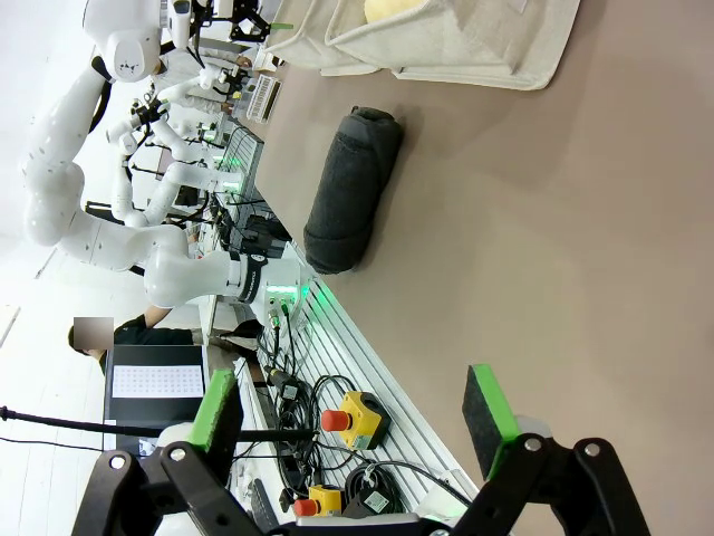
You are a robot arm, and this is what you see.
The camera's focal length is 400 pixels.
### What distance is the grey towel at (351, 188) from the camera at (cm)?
Around 46.8 cm

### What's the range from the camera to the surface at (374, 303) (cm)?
Around 48.5 cm

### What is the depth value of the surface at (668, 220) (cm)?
Around 20.1 cm

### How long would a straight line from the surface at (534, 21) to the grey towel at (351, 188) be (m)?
Around 0.274 m

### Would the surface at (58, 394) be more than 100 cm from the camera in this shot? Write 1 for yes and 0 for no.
1

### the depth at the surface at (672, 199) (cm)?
Around 20.0 cm

